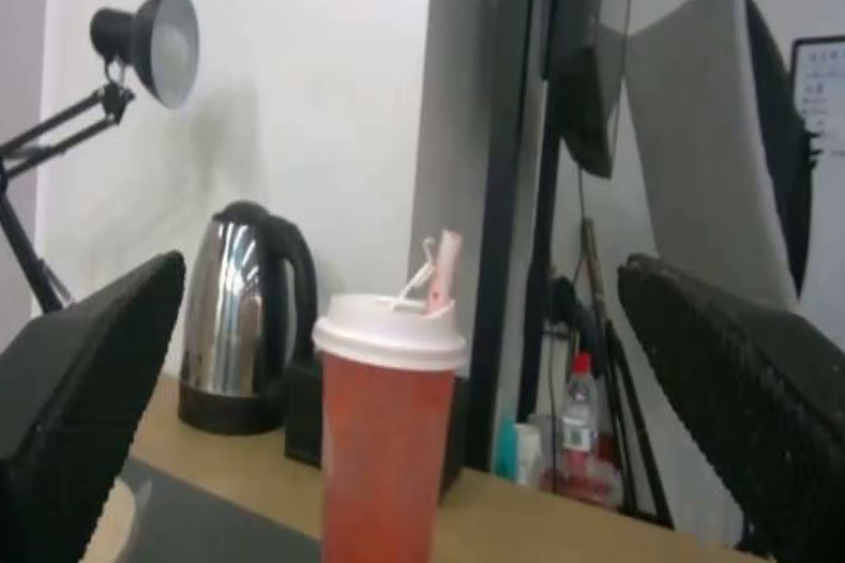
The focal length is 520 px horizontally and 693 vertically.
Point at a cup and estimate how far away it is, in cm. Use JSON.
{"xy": [393, 355], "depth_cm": 26.5}
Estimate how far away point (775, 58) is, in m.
1.224
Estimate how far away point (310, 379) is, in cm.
63.3
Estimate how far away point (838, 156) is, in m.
1.811
